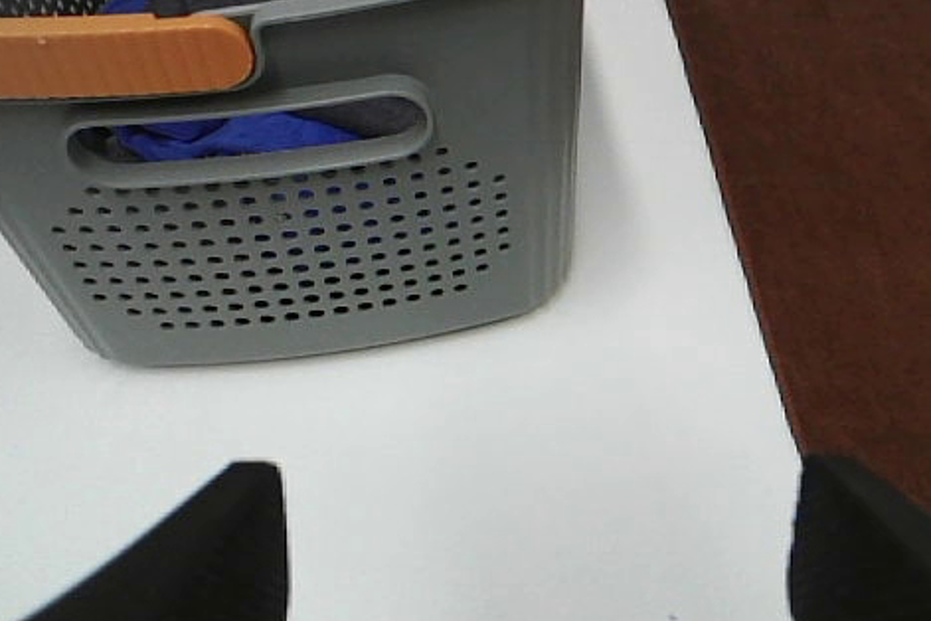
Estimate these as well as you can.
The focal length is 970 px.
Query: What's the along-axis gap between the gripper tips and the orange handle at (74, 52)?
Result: Roughly 189 millimeters.
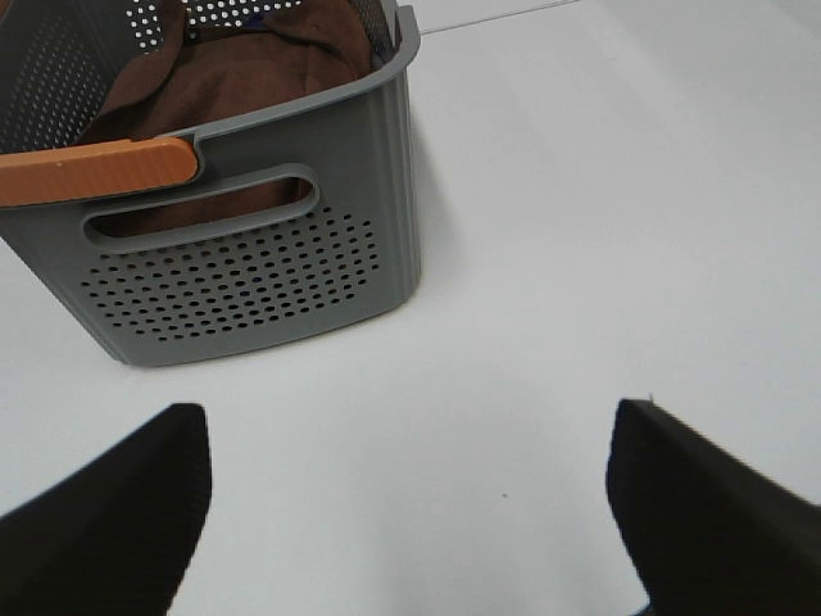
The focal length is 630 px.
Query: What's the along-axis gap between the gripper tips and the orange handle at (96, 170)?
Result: Roughly 185 millimeters.
